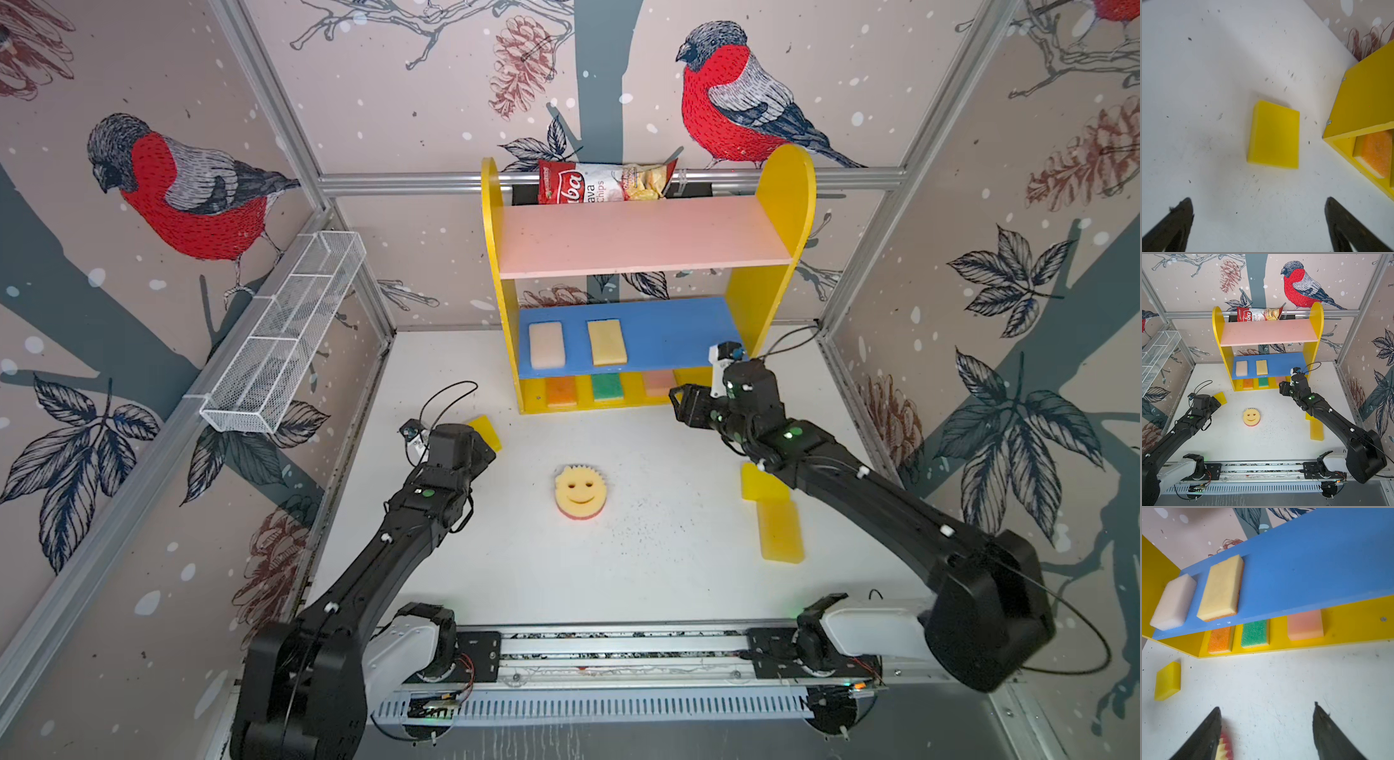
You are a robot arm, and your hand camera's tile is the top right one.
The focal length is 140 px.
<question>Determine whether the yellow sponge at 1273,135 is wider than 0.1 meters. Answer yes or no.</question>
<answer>No.</answer>
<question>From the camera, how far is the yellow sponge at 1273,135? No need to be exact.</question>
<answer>About 0.20 meters.</answer>
